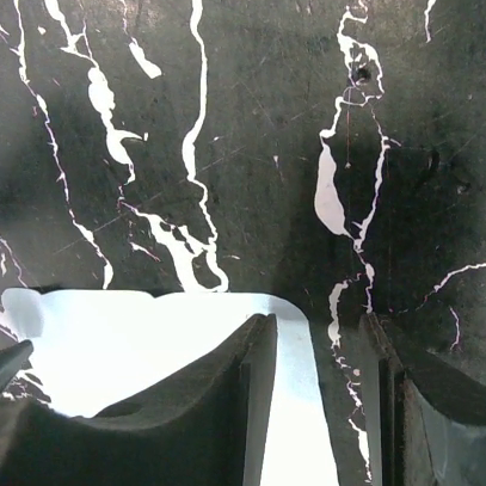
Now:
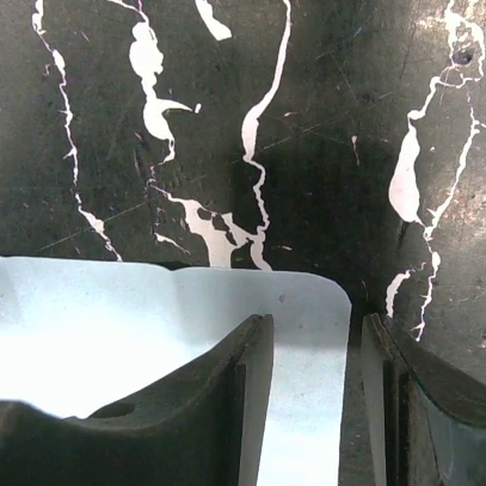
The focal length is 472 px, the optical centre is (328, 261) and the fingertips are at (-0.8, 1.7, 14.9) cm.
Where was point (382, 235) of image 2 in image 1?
[316, 247]
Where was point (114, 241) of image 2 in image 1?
[102, 249]
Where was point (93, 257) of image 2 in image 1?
[89, 262]
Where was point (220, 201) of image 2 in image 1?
[175, 215]
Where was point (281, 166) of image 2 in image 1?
[218, 184]
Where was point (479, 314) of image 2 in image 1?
[422, 327]
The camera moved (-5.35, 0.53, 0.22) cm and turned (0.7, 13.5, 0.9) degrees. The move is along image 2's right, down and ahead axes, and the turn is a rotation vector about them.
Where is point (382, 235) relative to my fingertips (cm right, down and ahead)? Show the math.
In image 1: (316, 247)
Lens distortion: small
Corrected for the turn = (316, 247) rotated by (-0.7, -13.5, -0.9) degrees = (202, 254)
Parallax in x = 202 - 382 = -180 px
Pixels from centre = 202 - 328 = -126 px
Depth = (focal length × move right - pixels from centre × move ahead) / parallax = (472 × (-5.35) - (-126) × 0.22) / (-180) = (-2525.2 - (-27.72)) / (-180) = -2497.48 / (-180) = 13.9 cm
Right of the camera = (x - centre x) × depth / focal length = (382 - 328) × 13.9 / 472 = 1.6 cm
Down from the camera = (y - centre y) × depth / focal length = (235 - 261) × 13.9 / 472 = -0.8 cm
Offset = (right, down, depth) - fingertips = (1.6, -0.8, 13.9) - (-0.8, 1.7, 14.9) = (2.4, -2.5, -1.0) cm
Is that point where the fingertips would close? no
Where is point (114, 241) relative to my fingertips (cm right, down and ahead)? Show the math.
In image 1: (102, 249)
Lens distortion: small
Corrected for the turn = (102, 249) rotated by (-0.7, -13.5, -0.9) degrees = (-55, 258)
Parallax in x = -55 - 114 = -169 px
Pixels from centre = -55 - 328 = -383 px
Depth = (focal length × move right - pixels from centre × move ahead) / parallax = (472 × (-5.35) - (-383) × 0.22) / (-169) = (-2525.2 - (-84.26)) / (-169) = -2440.94 / (-169) = 14.4 cm
Right of the camera = (x - centre x) × depth / focal length = (114 - 328) × 14.4 / 472 = -6.5 cm
Down from the camera = (y - centre y) × depth / focal length = (241 - 261) × 14.4 / 472 = -0.6 cm
Offset = (right, down, depth) - fingertips = (-6.5, -0.6, 14.4) - (-0.8, 1.7, 14.9) = (-5.7, -2.3, -0.5) cm
Is that point where the fingertips would close? no
